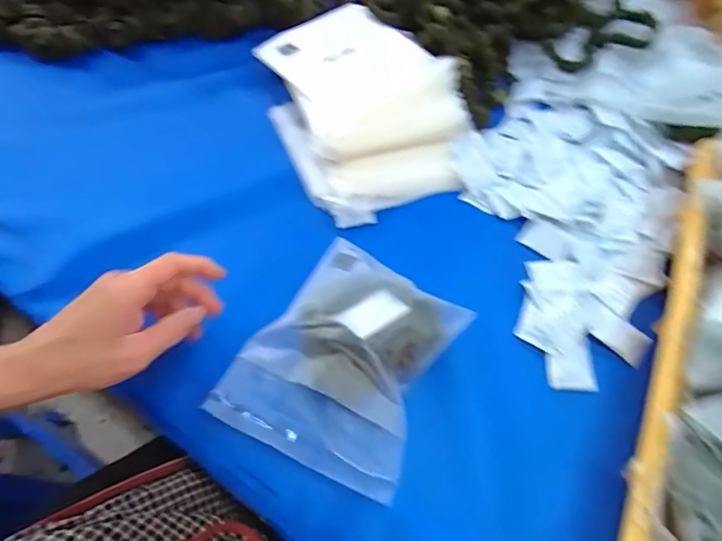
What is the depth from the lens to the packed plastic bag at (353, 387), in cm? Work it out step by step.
Edge pixels: (392, 269), (291, 459)
Physical size across the line of sight ≈ 15.8 cm
Size in pixels = sqrt((392 - 291)^2 + (459 - 269)^2) = 215 px
Focal length ≈ 460 px
Distance from the camera = focal length * physical size / size in pixels = 460 * 15.8 / 215 = 33.8 cm
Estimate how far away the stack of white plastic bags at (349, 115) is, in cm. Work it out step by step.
Edge pixels: (333, 9), (409, 201)
Physical size across the line of sight ≈ 21.8 cm
Size in pixels = sqrt((409 - 333)^2 + (201 - 9)^2) = 206 px
Distance from the camera = focal length * physical size / size in pixels = 460 * 21.8 / 206 = 48.7 cm
